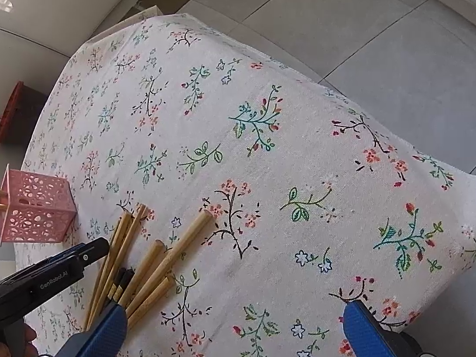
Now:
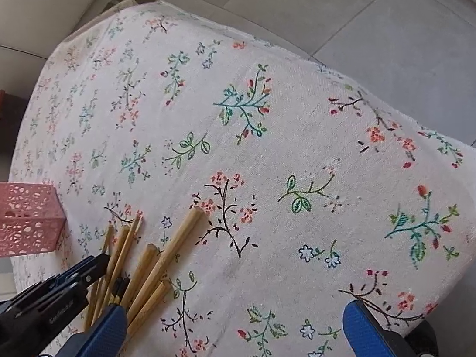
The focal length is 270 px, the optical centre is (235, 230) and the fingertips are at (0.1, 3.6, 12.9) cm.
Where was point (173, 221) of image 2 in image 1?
[183, 222]
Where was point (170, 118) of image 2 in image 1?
[187, 127]
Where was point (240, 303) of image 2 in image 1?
[237, 300]
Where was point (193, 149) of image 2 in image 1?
[207, 157]
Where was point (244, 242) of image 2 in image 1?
[247, 244]
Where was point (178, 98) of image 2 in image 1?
[196, 110]
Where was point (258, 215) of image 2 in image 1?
[260, 221]
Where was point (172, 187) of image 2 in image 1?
[184, 191]
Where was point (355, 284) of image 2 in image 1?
[344, 289]
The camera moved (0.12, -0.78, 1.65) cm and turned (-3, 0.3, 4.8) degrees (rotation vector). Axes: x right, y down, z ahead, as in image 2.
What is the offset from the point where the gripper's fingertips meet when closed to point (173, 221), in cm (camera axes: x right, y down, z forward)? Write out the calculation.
In image 1: (183, 222)
Lens distortion: small
With the camera's turn undone = (183, 222) rotated by (3, -0.3, -4.8) degrees = (180, 212)
Disparity in y = 212 − 221 = -9 px, too small to triangulate
Depth ≈ 19.5 cm
Right of the camera = (x − centre x) × depth ÷ focal length = (173 − 235) × 19.5 ÷ 270 = -4.5 cm
Down from the camera = (y − centre y) × depth ÷ focal length = (221 − 230) × 19.5 ÷ 270 = -0.7 cm
From the fingertips = (right, down, depth) − fingertips = (-4.5, -0.7, 19.5) − (0.1, 3.6, 12.9) = (-4.6, -4.3, 6.6) cm
Between the fingers? no
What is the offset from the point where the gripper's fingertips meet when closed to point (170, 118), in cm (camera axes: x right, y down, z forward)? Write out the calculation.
In image 1: (187, 127)
Lens distortion: too large to triangulate
Depth ≈ 19.6 cm
Right of the camera ≈ -5.2 cm
Down from the camera ≈ -8.9 cm
From the fingertips = (right, down, depth) − fingertips = (-5.2, -8.9, 19.6) − (0.1, 3.6, 12.9) = (-5.3, -12.5, 6.7) cm
Between the fingers? no
